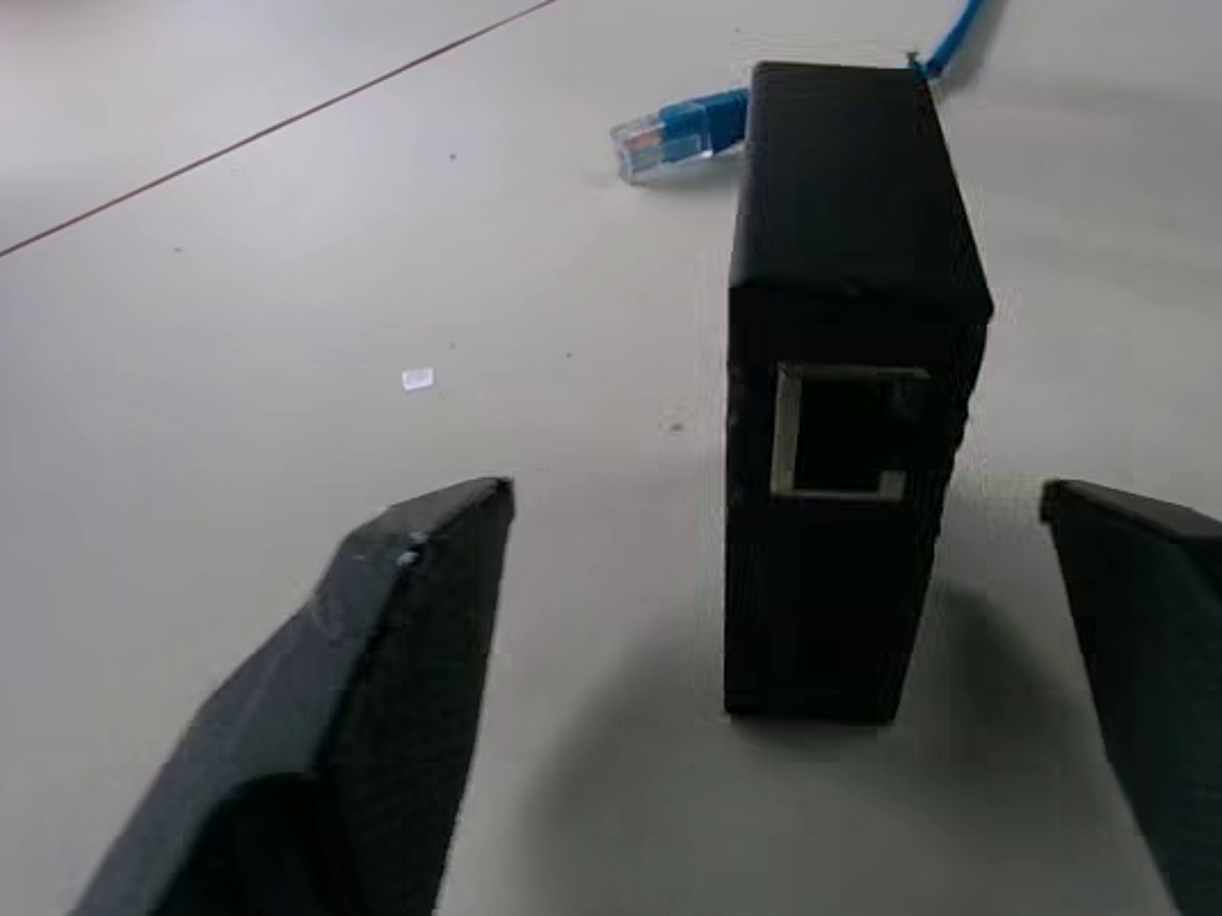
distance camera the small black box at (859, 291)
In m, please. 0.074
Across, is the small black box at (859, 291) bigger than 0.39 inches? Yes.
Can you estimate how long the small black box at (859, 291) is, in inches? 3.1
